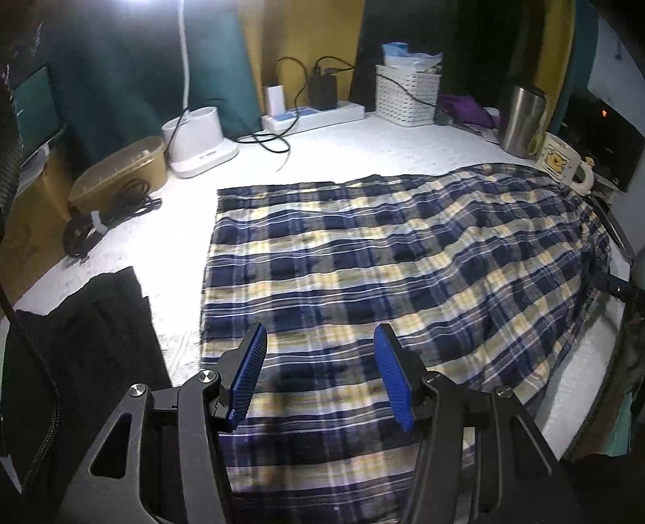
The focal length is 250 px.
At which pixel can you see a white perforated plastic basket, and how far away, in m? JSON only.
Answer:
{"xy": [403, 98], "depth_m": 0.352}

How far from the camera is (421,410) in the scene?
0.210 feet

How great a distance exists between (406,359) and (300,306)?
3.58 inches

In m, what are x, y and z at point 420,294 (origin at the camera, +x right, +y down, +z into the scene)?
(0.071, 0.021, 0.164)

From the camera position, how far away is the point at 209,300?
165mm

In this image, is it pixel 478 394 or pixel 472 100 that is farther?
pixel 472 100

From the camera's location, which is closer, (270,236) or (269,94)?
(270,236)

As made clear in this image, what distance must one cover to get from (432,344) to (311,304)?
8.3 cm

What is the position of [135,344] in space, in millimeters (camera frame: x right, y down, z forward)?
(-134, 58, 135)

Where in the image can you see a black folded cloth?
[80, 342]

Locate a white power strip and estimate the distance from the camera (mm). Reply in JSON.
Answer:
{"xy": [314, 115], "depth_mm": 367}

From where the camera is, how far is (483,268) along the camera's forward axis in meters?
0.165

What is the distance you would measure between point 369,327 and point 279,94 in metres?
0.398

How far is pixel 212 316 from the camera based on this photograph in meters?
0.157

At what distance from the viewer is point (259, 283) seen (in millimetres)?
177

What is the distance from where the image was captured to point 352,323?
0.503 ft

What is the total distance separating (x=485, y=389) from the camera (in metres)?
0.117

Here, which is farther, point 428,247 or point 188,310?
point 428,247

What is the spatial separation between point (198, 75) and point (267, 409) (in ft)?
1.301

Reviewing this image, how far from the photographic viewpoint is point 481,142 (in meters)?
0.373
